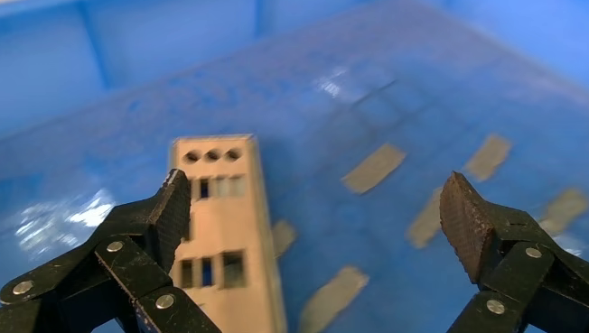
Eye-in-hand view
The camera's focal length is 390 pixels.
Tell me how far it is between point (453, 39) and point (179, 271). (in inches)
Roughly 11.3 in in a straight line.
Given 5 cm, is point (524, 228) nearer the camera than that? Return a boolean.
false
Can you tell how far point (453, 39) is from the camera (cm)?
Maybe 32.6 cm.
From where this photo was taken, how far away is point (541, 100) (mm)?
Roughly 281 mm from the viewpoint.
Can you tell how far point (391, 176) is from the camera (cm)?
22.4 cm or so.
